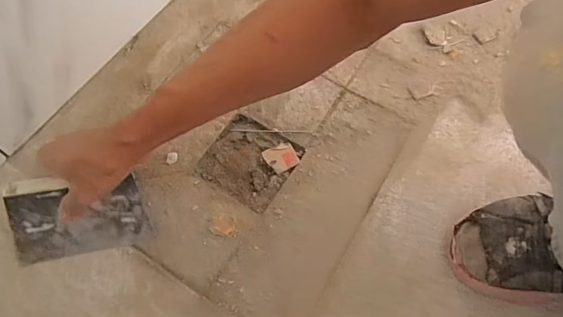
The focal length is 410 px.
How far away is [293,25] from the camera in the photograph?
316 millimetres

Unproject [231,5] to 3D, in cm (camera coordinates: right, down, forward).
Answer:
(-7.4, -22.8, 61.0)

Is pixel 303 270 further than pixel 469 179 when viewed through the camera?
No

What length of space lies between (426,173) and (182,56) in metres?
0.36

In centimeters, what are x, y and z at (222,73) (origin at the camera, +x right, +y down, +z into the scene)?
(-5.1, -7.3, 35.0)

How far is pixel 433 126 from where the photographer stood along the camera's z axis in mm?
540

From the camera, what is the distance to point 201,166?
0.52m

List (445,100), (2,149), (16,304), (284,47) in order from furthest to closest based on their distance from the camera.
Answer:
(445,100), (2,149), (16,304), (284,47)

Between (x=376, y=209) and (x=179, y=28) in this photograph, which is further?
(x=179, y=28)

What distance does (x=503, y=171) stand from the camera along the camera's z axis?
20.22 inches

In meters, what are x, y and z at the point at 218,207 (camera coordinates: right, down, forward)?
(-0.075, 0.059, 0.490)

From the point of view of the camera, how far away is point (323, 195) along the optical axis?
1.634ft

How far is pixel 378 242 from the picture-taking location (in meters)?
0.47

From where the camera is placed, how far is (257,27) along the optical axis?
32.9 cm

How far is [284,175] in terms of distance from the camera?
20.42 inches

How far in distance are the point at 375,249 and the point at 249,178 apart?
0.18m

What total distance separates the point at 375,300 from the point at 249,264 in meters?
0.14

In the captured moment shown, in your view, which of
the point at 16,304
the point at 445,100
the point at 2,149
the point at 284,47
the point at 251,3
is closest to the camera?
the point at 284,47

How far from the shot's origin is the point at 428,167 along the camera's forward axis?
1.686 feet

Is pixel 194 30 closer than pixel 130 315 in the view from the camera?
No

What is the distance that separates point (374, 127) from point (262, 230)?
0.659ft

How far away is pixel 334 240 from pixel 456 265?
13.3 cm

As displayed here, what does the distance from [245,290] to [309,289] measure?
70mm
